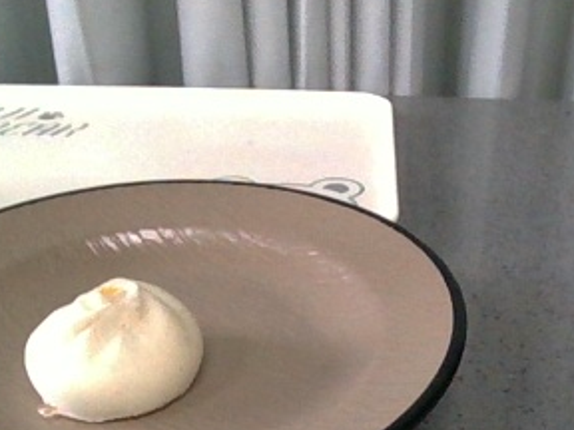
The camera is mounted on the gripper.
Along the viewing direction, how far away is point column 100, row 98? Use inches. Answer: Around 27.1 inches.
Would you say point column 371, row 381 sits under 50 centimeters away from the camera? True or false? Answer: true
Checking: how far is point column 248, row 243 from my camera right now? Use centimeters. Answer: 36.7 centimeters, roughly.
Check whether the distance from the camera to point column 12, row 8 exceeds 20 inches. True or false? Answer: true
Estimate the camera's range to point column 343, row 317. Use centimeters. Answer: Approximately 31.6 centimeters.
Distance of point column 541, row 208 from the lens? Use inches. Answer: Approximately 19.3 inches.
